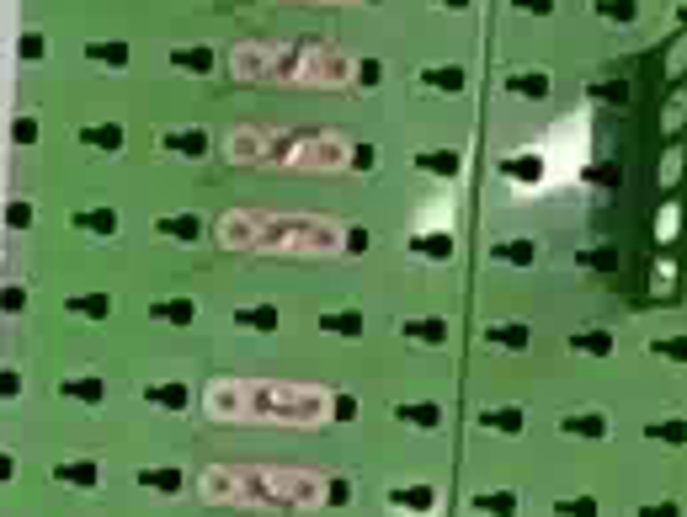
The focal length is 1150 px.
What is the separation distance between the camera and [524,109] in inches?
33.25

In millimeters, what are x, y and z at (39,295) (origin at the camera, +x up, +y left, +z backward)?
(-26, 213, -785)

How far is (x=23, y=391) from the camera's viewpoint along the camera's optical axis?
778mm

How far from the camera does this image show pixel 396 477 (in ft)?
2.671

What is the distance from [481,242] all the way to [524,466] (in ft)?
0.526

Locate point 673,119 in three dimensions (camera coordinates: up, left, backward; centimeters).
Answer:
(9.1, -21.6, -81.7)

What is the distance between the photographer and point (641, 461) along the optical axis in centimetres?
84.0

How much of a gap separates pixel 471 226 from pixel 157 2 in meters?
0.271

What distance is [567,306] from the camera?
83.9cm

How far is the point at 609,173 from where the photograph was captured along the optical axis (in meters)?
0.863

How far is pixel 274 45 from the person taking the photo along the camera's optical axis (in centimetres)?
82.3

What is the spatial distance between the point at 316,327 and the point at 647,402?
0.239 meters

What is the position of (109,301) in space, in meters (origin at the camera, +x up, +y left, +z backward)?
(-0.030, 0.166, -0.795)

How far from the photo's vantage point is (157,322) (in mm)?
796

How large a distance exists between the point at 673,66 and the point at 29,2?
1.457 ft

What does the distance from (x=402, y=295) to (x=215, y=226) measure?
13.9 cm

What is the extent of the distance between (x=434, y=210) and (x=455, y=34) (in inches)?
4.91

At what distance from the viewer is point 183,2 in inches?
32.13
